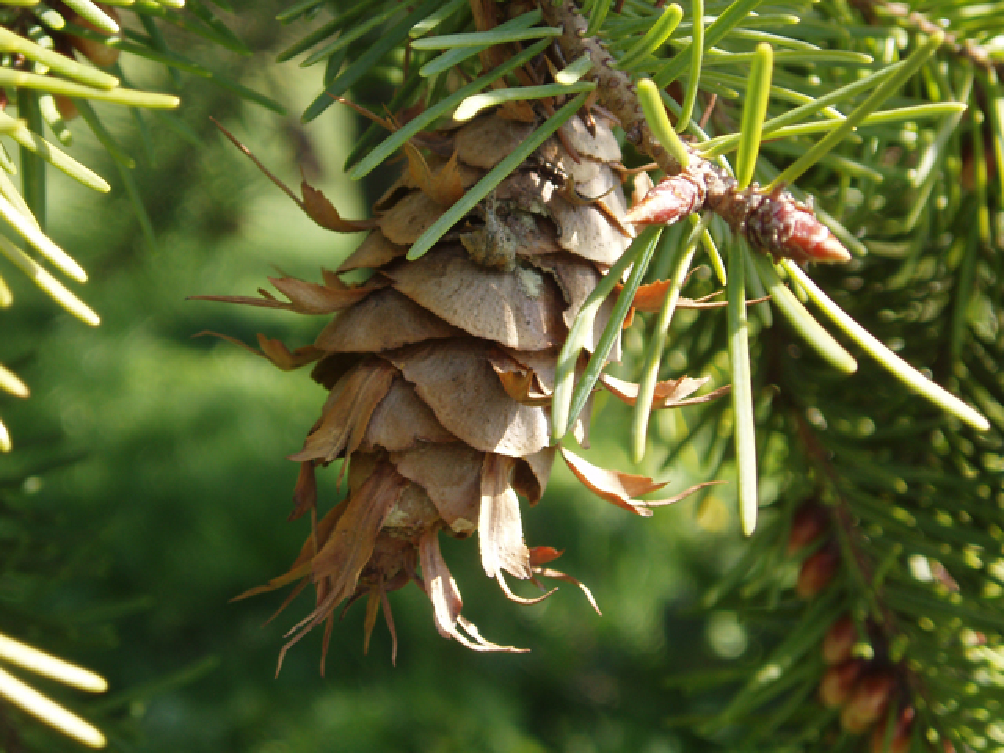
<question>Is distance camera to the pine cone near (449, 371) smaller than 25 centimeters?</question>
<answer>Yes</answer>
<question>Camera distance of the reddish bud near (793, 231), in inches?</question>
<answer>Roughly 4.1 inches</answer>
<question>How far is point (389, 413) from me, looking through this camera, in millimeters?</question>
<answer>Roughly 120 millimeters</answer>
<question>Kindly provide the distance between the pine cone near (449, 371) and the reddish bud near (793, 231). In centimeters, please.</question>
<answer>Roughly 4.1 centimeters</answer>
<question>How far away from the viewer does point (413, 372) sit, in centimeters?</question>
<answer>Roughly 12.0 centimeters</answer>
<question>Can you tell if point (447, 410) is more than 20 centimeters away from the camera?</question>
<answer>No</answer>
